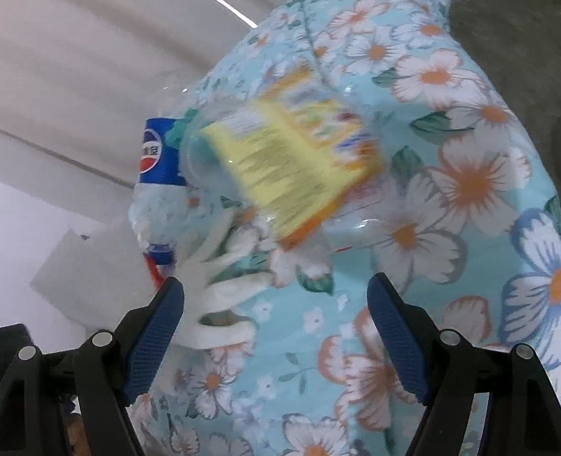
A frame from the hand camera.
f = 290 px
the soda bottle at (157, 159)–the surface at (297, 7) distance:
12 in
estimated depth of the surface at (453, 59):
6 in
